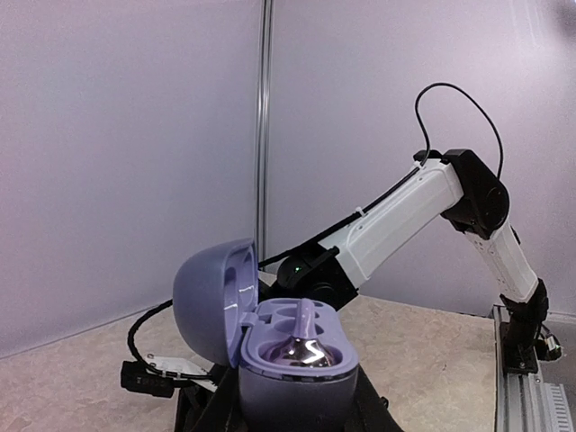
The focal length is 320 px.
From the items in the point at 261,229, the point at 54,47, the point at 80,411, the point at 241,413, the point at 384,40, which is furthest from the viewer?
the point at 261,229

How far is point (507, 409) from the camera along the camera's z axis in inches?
12.85

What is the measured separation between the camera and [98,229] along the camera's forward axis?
22.76 inches

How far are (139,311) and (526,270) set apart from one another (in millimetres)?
800

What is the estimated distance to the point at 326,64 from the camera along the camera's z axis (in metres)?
0.862

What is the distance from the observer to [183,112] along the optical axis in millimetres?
731

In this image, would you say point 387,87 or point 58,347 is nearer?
point 58,347

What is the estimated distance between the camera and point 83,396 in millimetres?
344

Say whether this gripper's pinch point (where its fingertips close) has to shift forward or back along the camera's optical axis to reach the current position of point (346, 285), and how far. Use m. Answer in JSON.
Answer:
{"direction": "forward", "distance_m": 0.226}

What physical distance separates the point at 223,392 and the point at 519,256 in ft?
1.627

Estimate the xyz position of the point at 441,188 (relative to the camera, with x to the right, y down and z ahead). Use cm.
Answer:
(17.5, -3.2, 33.6)

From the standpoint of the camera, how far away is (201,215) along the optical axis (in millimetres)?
829

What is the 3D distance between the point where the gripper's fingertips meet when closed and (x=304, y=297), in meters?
0.225

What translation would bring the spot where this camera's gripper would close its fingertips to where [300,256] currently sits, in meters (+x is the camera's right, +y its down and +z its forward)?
(0.011, -0.007, 0.247)

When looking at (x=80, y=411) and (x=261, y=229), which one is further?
(x=261, y=229)

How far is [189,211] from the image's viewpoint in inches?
31.23

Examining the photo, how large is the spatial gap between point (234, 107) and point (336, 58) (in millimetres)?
330

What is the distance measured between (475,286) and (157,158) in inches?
33.55

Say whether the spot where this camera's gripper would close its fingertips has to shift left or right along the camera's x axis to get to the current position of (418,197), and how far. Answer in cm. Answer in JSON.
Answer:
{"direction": "right", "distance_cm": 14.2}

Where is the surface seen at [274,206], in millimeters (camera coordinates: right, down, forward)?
(-45, -32, 1020)

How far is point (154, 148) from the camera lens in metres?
0.677

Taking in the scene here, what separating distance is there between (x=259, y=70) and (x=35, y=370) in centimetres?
99.2

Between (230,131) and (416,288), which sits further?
(230,131)

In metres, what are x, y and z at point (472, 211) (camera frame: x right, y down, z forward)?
(0.231, -0.007, 0.356)

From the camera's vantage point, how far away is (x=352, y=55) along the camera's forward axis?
81.4 cm

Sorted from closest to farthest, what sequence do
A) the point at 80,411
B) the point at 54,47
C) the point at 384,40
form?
the point at 80,411 < the point at 54,47 < the point at 384,40

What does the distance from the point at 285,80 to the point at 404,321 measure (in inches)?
30.29
